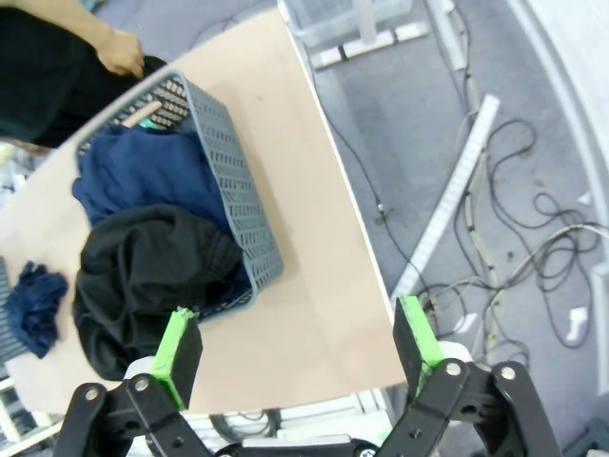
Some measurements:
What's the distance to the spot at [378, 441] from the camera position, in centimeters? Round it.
60

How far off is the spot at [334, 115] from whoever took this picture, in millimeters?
1331

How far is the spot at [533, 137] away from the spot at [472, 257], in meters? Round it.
0.55

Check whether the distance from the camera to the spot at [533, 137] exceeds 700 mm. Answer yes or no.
yes

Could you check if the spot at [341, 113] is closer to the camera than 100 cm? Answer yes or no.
no

